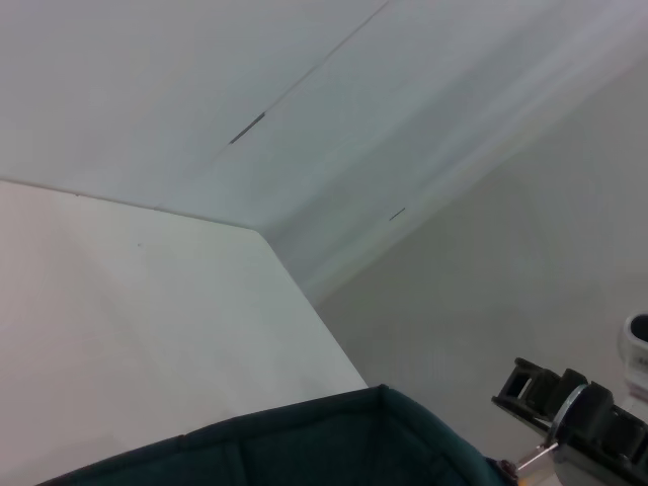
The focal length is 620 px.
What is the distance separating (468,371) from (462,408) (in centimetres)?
9.1

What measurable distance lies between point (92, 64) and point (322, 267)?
0.88 m

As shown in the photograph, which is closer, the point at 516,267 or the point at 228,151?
the point at 228,151

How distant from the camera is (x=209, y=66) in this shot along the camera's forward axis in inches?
18.04

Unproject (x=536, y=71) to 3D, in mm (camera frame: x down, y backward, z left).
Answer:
(-262, -933, -327)

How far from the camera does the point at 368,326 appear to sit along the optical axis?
154.1 centimetres

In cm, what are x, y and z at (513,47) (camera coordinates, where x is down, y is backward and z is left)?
(-25.0, -78.1, -24.6)

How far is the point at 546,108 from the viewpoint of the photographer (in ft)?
3.99

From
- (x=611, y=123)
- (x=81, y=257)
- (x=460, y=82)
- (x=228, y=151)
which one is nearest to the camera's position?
(x=81, y=257)

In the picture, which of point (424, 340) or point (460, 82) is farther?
point (424, 340)

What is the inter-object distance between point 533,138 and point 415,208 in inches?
14.45

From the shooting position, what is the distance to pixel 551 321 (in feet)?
4.80

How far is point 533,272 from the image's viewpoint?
1469 mm

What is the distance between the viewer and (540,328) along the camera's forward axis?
1467mm

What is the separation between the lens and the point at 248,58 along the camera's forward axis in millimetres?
478

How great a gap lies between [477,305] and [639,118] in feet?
1.83

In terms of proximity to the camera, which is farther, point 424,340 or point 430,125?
point 424,340

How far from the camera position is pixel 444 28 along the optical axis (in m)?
0.62

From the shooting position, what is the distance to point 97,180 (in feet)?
1.68

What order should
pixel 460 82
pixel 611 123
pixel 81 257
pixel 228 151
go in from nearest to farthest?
1. pixel 81 257
2. pixel 228 151
3. pixel 460 82
4. pixel 611 123

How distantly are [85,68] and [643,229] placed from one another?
1.36m

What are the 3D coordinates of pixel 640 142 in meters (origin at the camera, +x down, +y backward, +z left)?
(-0.236, -1.418, -0.734)

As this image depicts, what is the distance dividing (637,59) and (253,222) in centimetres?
103.0
